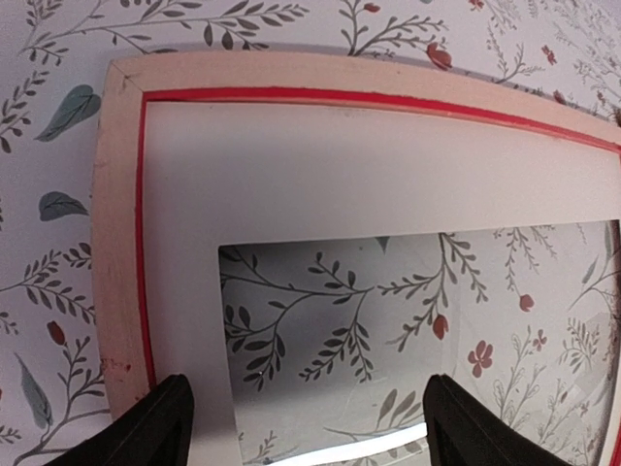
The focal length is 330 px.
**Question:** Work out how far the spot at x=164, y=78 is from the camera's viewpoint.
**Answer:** approximately 95 millimeters

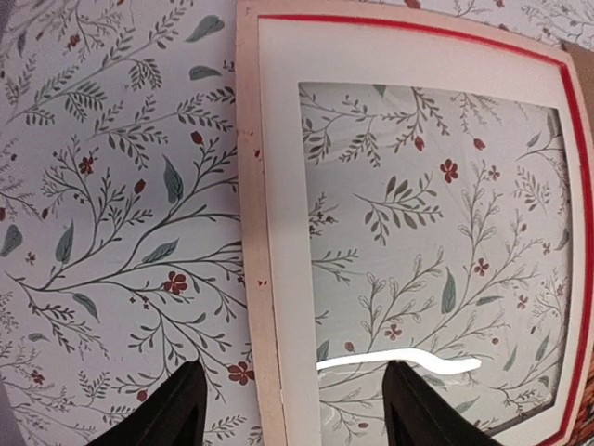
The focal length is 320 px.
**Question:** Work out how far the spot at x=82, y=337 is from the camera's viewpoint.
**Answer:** approximately 186 millimeters

